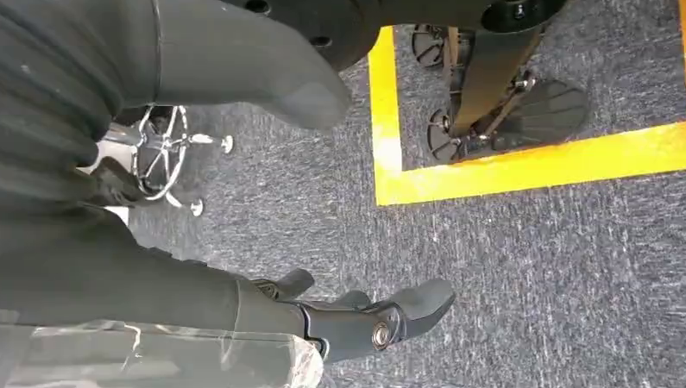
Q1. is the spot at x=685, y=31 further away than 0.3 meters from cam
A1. yes

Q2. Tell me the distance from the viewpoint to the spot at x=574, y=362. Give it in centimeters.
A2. 51.6 centimeters

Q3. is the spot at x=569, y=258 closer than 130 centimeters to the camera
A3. yes

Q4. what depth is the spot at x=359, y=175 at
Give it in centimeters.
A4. 76.5 centimeters

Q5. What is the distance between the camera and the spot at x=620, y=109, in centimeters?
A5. 51.2 centimeters

